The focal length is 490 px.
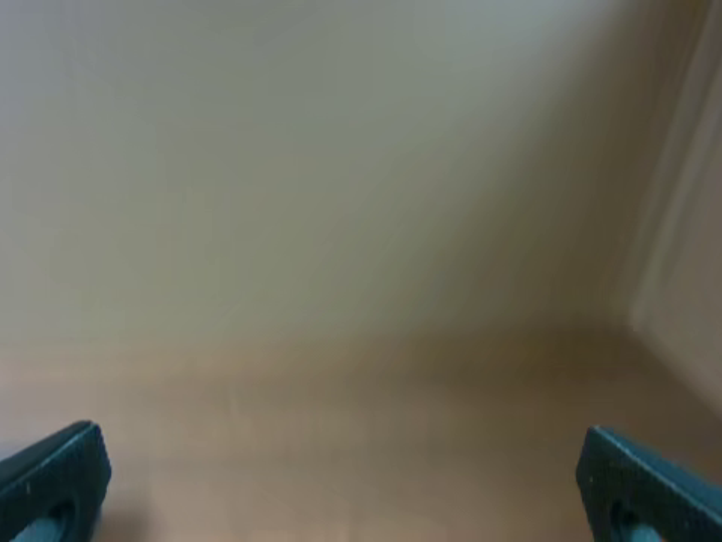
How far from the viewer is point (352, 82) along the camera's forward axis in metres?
0.559

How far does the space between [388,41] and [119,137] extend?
0.325m

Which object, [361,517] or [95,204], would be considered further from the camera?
[95,204]

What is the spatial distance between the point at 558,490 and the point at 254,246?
1.459ft

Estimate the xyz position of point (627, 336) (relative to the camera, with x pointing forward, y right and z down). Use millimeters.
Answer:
(726, 392, 96)

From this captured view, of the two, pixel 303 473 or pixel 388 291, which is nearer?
pixel 303 473

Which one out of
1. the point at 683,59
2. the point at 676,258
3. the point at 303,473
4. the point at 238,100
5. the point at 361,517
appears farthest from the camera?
the point at 676,258

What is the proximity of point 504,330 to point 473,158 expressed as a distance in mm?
260

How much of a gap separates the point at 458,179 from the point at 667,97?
0.925 ft

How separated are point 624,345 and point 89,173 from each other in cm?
74.6

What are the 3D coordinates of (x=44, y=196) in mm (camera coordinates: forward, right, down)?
(566, -378, -89)

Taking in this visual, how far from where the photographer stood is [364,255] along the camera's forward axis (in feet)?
2.196

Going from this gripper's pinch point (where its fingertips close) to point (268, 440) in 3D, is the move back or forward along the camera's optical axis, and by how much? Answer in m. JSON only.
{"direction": "forward", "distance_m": 0.435}

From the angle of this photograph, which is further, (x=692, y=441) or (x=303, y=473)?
(x=692, y=441)

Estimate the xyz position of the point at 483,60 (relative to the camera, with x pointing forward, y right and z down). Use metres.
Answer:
(0.572, 0.143, -0.245)

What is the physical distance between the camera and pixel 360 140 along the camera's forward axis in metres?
0.594

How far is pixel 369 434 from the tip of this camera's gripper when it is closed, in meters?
0.473

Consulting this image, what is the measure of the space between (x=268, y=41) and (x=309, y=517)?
487 mm

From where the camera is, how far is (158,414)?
1.825 ft

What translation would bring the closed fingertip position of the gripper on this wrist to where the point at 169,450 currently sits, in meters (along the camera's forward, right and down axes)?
(0.417, -0.201, 0.157)

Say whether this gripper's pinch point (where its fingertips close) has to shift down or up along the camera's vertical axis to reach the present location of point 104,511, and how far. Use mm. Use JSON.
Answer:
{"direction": "down", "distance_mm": 191}

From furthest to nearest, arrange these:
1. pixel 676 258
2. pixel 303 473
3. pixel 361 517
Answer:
pixel 676 258 → pixel 303 473 → pixel 361 517

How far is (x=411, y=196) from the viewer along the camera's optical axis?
2.098 feet

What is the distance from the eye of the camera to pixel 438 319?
735mm

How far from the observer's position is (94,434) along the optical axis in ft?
0.292

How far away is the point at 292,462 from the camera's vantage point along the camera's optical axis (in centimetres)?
50.5

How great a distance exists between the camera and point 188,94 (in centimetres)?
53.7
